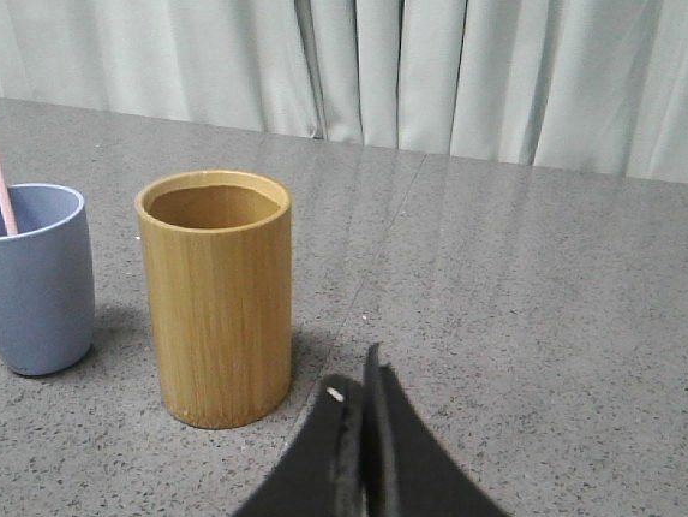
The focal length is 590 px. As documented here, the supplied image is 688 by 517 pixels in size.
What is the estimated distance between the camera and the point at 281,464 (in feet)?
0.267

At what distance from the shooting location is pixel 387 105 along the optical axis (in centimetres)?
78.1

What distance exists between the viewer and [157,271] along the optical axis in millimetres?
309

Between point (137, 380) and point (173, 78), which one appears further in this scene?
point (173, 78)

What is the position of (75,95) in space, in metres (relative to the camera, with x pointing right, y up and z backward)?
(-0.407, 0.247, -0.906)

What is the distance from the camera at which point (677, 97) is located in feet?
2.245

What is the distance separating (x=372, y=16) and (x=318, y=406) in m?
0.714

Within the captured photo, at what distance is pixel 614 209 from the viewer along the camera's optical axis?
2.130 feet

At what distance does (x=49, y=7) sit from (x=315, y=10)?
1.294ft

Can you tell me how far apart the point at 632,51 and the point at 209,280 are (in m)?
0.613

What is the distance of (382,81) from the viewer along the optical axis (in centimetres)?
76.8

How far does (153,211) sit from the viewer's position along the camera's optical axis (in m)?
0.325

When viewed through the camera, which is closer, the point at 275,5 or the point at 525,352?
the point at 525,352

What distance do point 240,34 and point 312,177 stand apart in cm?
24.4

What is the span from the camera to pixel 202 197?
355 millimetres

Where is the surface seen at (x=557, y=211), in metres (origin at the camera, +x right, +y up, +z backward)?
(0.231, 0.051, -0.641)

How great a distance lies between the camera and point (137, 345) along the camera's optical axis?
412 millimetres

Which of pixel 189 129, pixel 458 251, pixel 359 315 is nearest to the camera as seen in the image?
pixel 359 315

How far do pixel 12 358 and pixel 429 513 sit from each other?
1.225ft

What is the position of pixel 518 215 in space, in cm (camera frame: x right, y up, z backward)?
(18.4, 4.5, -62.4)

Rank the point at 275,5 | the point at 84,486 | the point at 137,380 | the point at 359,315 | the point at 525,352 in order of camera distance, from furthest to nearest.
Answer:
the point at 275,5
the point at 359,315
the point at 525,352
the point at 137,380
the point at 84,486

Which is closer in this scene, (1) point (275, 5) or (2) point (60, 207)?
(2) point (60, 207)

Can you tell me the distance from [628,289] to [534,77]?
33.2 centimetres
